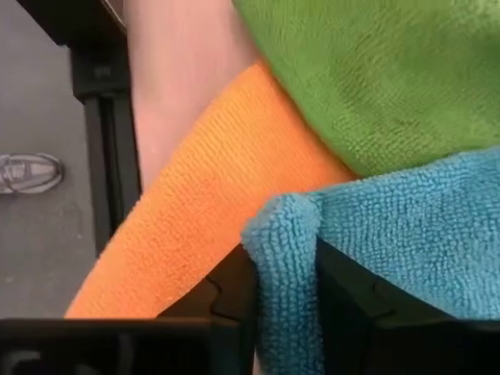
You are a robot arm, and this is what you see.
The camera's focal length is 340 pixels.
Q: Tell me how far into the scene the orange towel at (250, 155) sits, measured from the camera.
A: 13.4 cm
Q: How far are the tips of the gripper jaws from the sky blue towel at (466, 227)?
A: 6.1 cm
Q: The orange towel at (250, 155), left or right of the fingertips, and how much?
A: 1.1 cm to the left
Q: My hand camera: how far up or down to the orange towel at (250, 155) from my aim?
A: 2.1 cm up
